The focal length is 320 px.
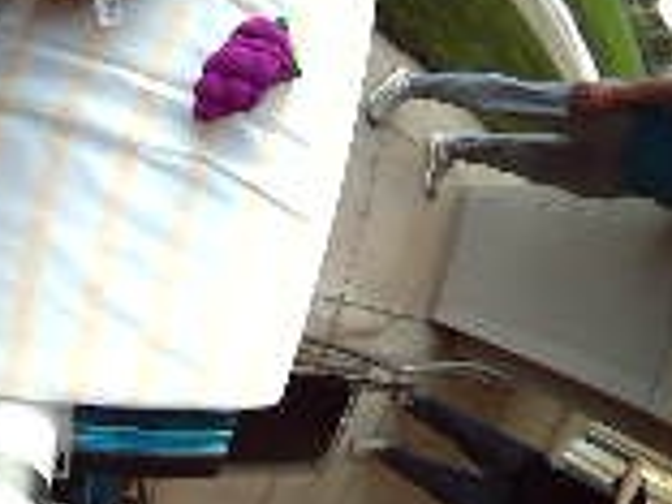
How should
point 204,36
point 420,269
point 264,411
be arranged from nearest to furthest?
point 204,36, point 264,411, point 420,269

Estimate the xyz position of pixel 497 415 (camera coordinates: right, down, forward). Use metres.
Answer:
(1.648, 1.505, 2.875)

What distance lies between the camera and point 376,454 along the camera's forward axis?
5.737 feet

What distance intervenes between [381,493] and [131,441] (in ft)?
7.263

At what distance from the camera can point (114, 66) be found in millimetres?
220

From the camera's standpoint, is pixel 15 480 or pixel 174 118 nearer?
pixel 15 480

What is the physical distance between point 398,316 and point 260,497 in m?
1.141

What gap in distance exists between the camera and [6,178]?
0.173m

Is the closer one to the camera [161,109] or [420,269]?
[161,109]

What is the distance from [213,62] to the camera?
235 millimetres

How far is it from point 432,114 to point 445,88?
0.472 m

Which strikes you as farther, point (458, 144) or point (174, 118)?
point (458, 144)

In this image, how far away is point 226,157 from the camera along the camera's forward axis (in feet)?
0.980

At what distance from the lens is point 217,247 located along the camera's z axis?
304mm

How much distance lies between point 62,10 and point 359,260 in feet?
4.386

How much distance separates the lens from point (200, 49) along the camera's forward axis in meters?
0.268

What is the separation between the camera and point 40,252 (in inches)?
7.86

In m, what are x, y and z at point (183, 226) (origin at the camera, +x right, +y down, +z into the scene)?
(-0.141, -0.026, 0.280)

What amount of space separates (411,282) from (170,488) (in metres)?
1.485

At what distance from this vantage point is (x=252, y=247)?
1.075 ft

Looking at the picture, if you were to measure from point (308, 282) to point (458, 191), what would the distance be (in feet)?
5.500

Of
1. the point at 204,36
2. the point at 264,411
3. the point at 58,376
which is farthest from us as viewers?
the point at 264,411

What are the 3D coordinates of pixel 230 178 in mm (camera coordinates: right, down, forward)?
(-101, -73, 304)
